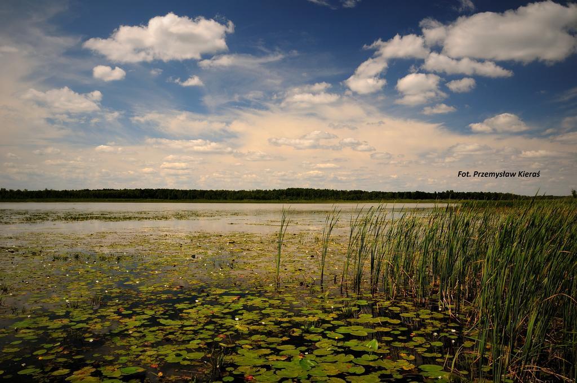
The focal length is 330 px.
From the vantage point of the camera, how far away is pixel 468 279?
8.84 m

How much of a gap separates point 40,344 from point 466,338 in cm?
777

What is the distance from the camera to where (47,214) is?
3834cm

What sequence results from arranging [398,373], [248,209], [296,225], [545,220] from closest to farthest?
[398,373] → [545,220] → [296,225] → [248,209]

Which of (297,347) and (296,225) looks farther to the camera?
(296,225)

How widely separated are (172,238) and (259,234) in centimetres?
526

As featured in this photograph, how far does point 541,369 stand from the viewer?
15.8 feet

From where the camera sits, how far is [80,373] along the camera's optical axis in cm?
484

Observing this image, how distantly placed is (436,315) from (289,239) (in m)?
11.7

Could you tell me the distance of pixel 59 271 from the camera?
37.2 feet

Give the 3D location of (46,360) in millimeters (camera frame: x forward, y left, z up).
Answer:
(5270, 3850, -2685)

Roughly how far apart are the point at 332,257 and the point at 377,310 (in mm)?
6018

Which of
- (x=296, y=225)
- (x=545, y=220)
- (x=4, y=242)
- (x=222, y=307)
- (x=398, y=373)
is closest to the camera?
(x=398, y=373)

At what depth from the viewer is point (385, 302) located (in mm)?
8547

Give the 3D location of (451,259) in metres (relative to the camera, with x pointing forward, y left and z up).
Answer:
(8.25, -4.05, -1.69)

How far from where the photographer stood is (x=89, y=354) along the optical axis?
18.0 ft

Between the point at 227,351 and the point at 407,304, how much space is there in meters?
4.92

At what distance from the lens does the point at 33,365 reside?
201 inches

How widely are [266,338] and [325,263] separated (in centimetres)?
697

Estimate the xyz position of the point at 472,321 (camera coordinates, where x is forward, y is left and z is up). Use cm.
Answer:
(730, -406, -286)

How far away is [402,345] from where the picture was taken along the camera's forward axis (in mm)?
5867

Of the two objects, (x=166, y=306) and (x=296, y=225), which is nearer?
(x=166, y=306)
